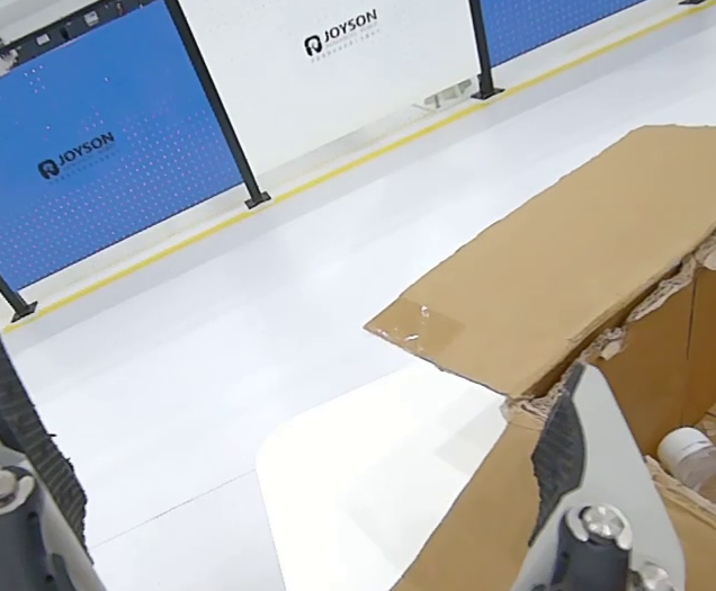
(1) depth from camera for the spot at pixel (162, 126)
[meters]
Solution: The depth is 2.61 metres.
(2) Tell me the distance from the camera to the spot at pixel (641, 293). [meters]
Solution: Somewhere near 0.34 metres.
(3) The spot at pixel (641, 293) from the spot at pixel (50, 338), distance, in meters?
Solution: 2.59 metres
